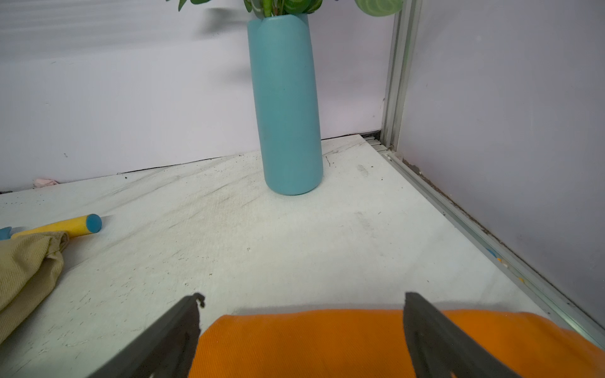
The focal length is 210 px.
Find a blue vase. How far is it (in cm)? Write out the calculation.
Pixel: (284, 87)
Edge pixels: (255, 108), (317, 102)
Span in pixels = sqrt((317 - 255)**2 + (108 - 102)**2) = 62 px
Real span ~ 8.8 cm
Depth = focal length * real span / span in pixels = 210 * 8.8 / 62 = 29.8 cm
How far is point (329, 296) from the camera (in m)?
0.21
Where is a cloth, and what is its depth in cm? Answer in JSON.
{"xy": [326, 343], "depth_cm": 15.4}
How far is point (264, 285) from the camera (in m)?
0.23
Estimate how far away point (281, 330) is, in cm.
16.3
